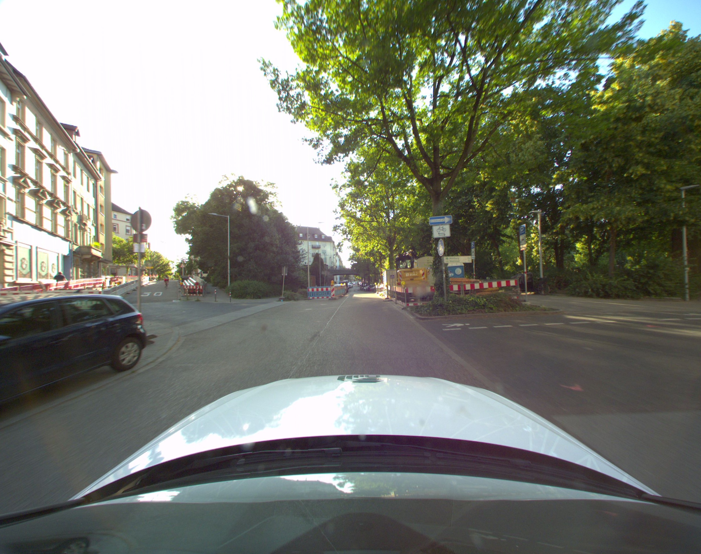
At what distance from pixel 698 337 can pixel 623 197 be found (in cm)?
999

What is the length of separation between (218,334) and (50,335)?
434 cm

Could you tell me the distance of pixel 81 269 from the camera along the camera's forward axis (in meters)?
31.6

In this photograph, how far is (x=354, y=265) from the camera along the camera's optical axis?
59.1m

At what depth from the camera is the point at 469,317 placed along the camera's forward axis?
867 cm

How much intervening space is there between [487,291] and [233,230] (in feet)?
73.8

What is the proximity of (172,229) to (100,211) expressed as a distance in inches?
393

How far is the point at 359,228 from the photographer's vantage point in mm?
27518

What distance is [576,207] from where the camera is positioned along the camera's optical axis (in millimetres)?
12097

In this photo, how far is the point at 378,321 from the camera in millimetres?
8895

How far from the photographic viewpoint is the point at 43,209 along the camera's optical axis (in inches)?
902

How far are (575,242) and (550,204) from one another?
844cm

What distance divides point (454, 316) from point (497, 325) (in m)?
1.57

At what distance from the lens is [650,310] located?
863 centimetres

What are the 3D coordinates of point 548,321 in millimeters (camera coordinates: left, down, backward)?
(-5552, 1310, -7545)

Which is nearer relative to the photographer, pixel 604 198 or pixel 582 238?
pixel 604 198

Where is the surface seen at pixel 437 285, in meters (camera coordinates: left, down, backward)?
(-3.17, 0.39, -10.12)

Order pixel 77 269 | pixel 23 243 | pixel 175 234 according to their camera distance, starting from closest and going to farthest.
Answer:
pixel 23 243 < pixel 77 269 < pixel 175 234

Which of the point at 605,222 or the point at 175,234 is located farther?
the point at 175,234

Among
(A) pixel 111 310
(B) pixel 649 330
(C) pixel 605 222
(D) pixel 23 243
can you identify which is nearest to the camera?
(A) pixel 111 310

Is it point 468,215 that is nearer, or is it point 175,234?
point 468,215

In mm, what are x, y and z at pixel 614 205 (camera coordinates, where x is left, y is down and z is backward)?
(-11958, -3180, -12099)

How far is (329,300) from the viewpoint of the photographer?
2065cm
